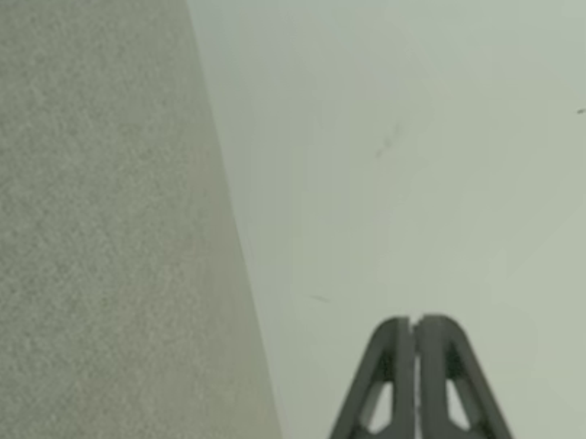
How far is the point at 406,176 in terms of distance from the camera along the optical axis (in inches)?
24.23

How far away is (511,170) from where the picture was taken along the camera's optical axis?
0.595m

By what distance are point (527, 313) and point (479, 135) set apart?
0.622ft

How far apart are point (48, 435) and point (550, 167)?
19.02 inches

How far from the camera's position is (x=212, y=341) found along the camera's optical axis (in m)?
0.345

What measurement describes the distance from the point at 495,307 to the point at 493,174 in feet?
0.464

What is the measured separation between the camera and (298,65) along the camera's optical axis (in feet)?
1.916

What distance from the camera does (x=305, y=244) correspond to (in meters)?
0.671

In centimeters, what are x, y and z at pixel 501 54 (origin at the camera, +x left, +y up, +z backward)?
(-16.2, 13.0, -54.8)

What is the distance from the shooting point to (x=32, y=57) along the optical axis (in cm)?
21.8

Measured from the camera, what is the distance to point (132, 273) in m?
0.265

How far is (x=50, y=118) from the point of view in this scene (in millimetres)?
224

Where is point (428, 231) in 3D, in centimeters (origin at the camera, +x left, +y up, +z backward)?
(-12.2, -1.0, -63.9)

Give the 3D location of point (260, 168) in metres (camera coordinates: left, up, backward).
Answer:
(0.028, 0.045, -0.638)

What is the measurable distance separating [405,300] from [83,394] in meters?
0.471

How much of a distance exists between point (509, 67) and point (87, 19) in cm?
38.8

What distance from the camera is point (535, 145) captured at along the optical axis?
22.82 inches
